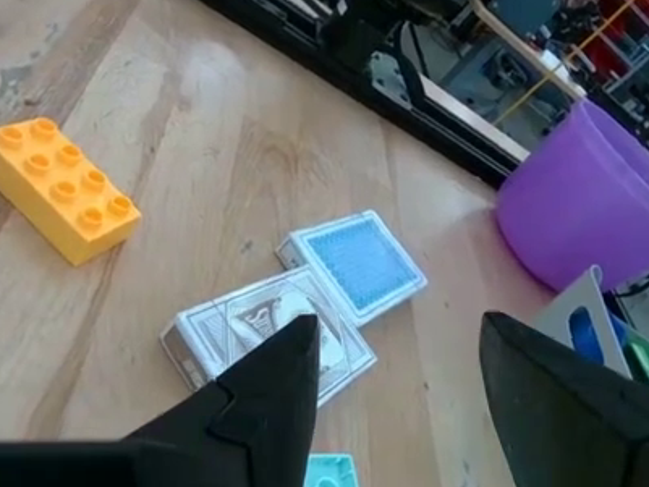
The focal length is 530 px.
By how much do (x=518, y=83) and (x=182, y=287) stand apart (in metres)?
3.15

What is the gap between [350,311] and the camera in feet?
0.94

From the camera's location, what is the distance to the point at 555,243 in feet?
1.54

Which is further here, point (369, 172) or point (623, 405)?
point (369, 172)

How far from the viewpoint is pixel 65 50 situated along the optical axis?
306mm

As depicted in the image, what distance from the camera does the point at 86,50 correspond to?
31.8cm

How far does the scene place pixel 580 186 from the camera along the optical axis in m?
0.44

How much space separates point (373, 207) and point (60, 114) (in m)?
0.22

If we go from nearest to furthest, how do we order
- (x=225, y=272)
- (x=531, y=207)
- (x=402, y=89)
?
(x=225, y=272) → (x=531, y=207) → (x=402, y=89)

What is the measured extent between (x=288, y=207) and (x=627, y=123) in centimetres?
238.6

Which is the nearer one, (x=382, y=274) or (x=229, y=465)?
(x=229, y=465)

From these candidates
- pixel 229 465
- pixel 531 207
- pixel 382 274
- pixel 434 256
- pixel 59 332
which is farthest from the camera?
pixel 531 207

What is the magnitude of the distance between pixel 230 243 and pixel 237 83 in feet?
0.53

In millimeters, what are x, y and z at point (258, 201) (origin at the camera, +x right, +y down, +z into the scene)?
(-40, -26, 326)

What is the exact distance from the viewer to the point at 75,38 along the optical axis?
31.9 centimetres

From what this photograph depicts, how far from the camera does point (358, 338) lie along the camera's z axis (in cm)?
27.5

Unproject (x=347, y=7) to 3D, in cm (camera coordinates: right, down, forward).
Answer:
(2.1, -21.0, 46.4)

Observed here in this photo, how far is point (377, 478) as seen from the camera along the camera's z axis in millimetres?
252

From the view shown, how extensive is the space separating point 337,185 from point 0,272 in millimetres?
236

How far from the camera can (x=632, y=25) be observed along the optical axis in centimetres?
424.1

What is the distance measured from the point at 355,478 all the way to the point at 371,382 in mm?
67

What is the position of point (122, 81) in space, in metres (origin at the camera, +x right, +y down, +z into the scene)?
(-0.121, -0.097, 0.319)

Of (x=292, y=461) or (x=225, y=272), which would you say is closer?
(x=292, y=461)
